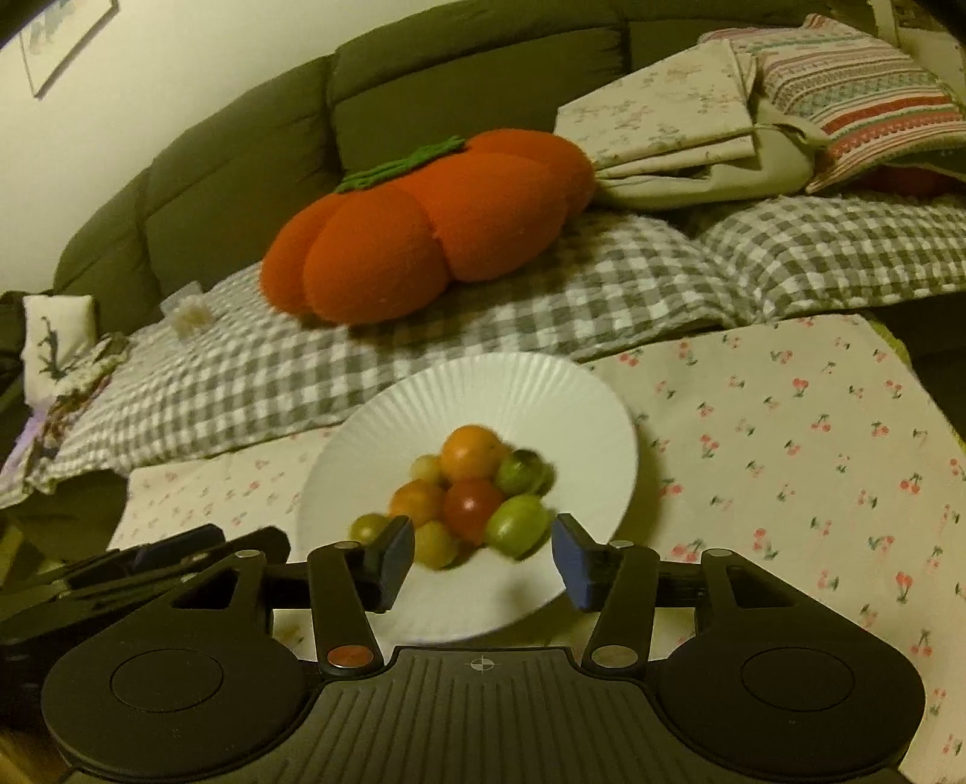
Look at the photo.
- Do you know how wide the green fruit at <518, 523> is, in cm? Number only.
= 3.3
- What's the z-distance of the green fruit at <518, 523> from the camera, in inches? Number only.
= 8.6
